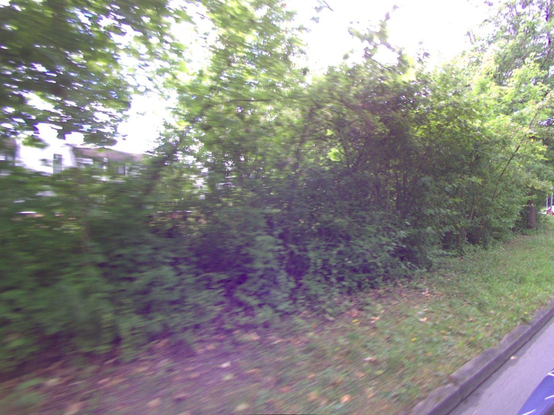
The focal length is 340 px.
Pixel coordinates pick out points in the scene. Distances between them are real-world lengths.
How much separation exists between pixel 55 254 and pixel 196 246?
1.50m

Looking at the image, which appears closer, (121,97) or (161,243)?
(121,97)

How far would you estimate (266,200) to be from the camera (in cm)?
453

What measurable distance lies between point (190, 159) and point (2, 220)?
222cm

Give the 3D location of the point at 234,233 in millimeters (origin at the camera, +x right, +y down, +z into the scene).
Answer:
(-555, 330, 4490)

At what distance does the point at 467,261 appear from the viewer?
7579mm

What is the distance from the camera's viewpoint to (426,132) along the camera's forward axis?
654cm

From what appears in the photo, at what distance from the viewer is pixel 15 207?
8.24 feet

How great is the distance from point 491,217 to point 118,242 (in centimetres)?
1041

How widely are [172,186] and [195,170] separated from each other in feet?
1.61

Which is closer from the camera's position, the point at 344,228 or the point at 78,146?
the point at 78,146

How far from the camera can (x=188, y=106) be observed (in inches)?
134

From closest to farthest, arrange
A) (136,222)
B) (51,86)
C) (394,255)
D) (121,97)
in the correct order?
(51,86) < (121,97) < (136,222) < (394,255)

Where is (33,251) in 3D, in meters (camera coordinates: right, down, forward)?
(-2.00, 0.35, 2.86)

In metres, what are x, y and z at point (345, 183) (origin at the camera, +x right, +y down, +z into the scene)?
(1.12, -0.38, 5.66)

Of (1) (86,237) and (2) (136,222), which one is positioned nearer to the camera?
(1) (86,237)

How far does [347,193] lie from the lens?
625 centimetres

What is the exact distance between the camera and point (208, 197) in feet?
13.7

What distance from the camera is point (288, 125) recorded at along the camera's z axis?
4.99 m

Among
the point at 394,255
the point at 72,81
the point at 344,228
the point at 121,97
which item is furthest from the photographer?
the point at 394,255

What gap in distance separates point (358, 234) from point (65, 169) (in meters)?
4.15

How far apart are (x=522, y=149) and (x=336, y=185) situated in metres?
7.88

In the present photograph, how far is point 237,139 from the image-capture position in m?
4.13
